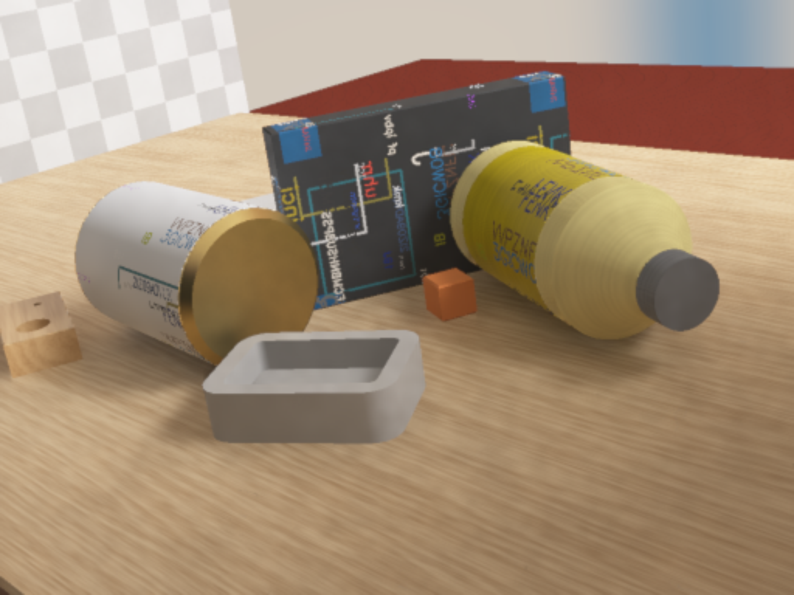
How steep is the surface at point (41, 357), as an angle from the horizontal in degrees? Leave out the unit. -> 90
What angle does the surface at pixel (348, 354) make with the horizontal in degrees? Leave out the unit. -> 90
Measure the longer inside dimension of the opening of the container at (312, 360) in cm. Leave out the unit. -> 6.5
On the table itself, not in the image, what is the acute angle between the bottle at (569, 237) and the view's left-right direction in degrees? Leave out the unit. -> 69
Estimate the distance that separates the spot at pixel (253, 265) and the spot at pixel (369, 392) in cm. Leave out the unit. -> 10.1
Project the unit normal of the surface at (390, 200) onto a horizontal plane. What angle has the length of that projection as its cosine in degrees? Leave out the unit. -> 0
